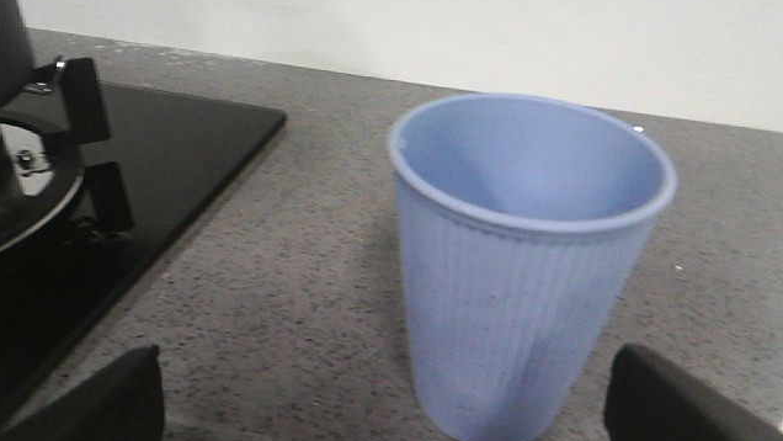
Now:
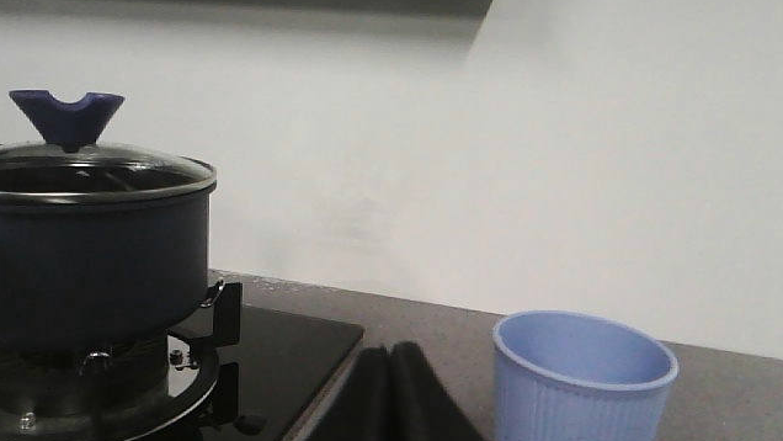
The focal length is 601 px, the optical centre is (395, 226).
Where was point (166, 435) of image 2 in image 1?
out of view
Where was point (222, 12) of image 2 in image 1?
out of view
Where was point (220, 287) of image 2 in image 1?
[60, 66]
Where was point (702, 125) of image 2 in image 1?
out of view
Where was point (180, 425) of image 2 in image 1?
[15, 253]
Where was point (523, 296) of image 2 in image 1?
[495, 65]
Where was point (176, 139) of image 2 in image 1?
out of view
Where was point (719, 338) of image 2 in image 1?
[732, 109]
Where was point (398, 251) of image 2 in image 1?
[336, 10]
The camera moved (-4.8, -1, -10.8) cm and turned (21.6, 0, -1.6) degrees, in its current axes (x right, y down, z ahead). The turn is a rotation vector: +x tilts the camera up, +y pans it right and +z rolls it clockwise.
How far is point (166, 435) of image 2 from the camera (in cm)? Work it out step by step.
Match in image 1: out of view, so can't triangulate
Estimated depth ≈ 35.5 cm
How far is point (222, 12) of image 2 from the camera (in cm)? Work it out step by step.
Match in image 1: out of view, so can't triangulate
Estimated depth ≈ 60.5 cm
